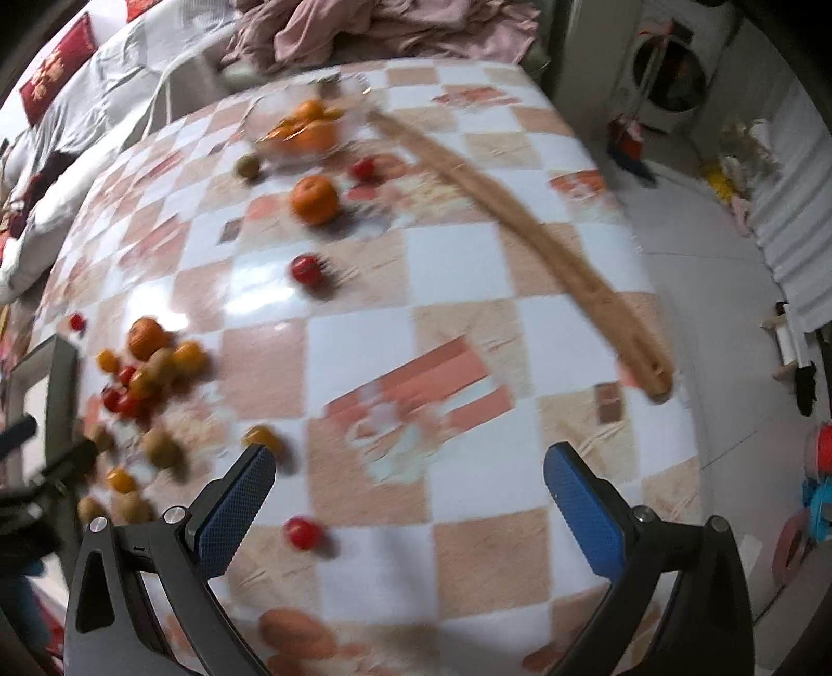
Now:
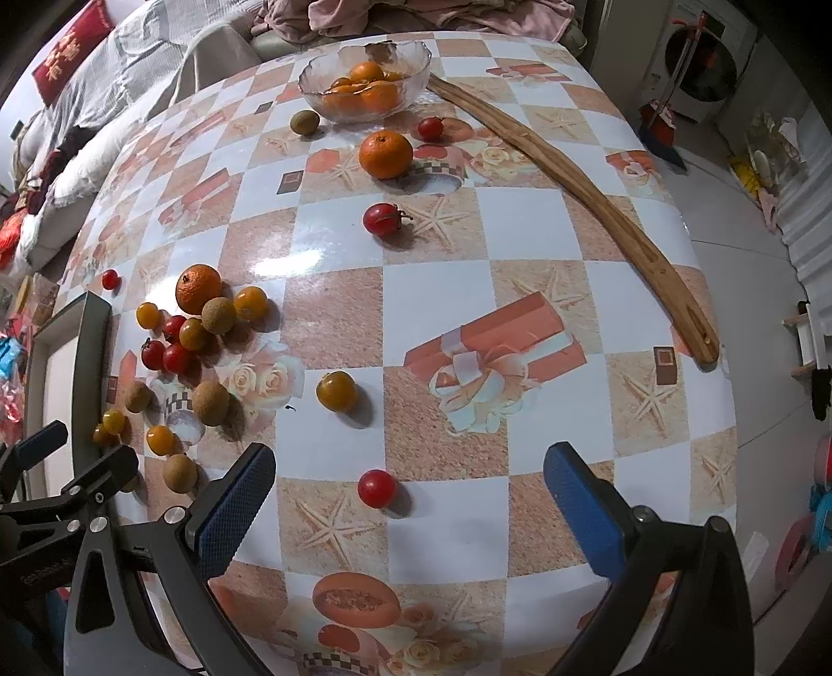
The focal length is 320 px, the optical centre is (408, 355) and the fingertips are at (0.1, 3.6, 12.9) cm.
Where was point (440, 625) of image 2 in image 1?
[378, 660]
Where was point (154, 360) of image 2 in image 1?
[113, 404]
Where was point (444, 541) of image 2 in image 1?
[373, 582]
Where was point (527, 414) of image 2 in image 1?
[448, 463]
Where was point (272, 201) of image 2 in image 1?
[214, 251]
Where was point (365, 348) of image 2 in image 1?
[290, 400]
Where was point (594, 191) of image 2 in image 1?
[528, 221]
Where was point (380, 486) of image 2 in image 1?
[305, 532]
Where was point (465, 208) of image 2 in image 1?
[392, 252]
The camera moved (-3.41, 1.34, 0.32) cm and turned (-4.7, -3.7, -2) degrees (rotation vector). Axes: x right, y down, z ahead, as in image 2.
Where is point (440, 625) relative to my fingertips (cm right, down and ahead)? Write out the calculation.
In image 1: (378, 660)
Lens distortion: too large to triangulate
Estimated depth ≈ 13.6 cm
Right of the camera ≈ 1.8 cm
Down from the camera ≈ 15.7 cm
From the fingertips = (right, down, depth) - fingertips = (1.8, 15.7, 13.6) - (0.1, 3.6, 12.9) = (1.7, 12.1, 0.7) cm
Would the fingertips close on that exact spot? no
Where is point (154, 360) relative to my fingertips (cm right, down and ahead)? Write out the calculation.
In image 1: (113, 404)
Lens distortion: too large to triangulate
Estimated depth ≈ 17.9 cm
Right of the camera ≈ -18.5 cm
Down from the camera ≈ 0.4 cm
From the fingertips = (right, down, depth) - fingertips = (-18.5, 0.4, 17.9) - (0.1, 3.6, 12.9) = (-18.6, -3.2, 5.0) cm
Would the fingertips close on that exact spot? no
